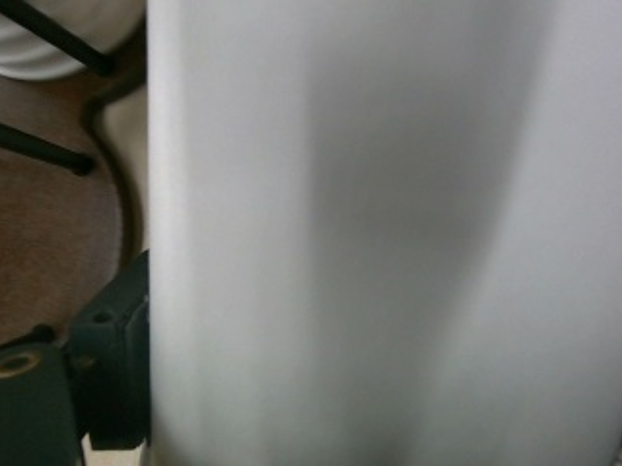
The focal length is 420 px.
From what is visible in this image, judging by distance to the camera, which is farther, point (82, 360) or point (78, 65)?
point (78, 65)

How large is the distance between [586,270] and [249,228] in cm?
4.5

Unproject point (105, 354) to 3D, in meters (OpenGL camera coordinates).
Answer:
(-0.033, -0.019, -0.068)

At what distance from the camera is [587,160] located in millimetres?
51

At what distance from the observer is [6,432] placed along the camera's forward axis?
5.0 cm

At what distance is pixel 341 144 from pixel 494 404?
43 millimetres

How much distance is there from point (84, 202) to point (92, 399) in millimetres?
108

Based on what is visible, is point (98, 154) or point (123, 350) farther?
point (98, 154)

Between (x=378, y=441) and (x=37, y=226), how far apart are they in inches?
5.88

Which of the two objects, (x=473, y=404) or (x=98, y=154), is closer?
(x=473, y=404)

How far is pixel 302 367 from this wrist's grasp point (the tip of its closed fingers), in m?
0.057

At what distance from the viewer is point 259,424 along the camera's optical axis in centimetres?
6.0

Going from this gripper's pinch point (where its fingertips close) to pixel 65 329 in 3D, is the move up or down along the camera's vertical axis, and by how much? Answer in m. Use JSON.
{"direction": "down", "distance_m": 0.028}

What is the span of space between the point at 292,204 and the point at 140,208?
0.131m

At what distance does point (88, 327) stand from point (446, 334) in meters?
0.055

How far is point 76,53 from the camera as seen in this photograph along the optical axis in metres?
0.138

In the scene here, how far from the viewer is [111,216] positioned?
157 mm

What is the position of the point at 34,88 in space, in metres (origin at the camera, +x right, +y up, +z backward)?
(-0.103, 0.054, -0.157)

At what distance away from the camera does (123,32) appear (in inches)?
6.01

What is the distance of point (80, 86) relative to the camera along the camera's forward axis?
15.7cm

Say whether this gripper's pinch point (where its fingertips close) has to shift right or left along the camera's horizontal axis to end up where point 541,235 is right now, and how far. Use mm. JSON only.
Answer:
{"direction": "right", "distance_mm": 19}

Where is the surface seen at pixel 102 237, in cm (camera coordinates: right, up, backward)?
(-7.7, -0.2, -15.6)

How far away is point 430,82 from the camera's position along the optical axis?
50mm

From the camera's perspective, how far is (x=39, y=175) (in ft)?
0.513

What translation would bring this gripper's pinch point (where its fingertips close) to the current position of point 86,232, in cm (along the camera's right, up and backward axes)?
(-9.4, 0.8, -4.3)
